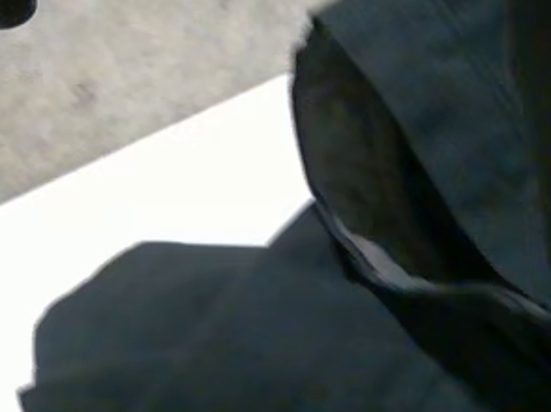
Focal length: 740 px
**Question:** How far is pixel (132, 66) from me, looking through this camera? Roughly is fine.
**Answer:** approx. 79 cm

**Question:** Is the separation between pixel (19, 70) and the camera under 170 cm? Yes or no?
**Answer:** yes

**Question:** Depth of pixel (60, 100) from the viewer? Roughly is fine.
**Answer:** approx. 74 cm

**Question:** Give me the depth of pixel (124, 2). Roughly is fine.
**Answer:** approx. 77 cm

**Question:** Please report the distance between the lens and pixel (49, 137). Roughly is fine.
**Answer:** approx. 74 cm

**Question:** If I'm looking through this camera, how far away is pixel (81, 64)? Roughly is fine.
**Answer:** approx. 75 cm

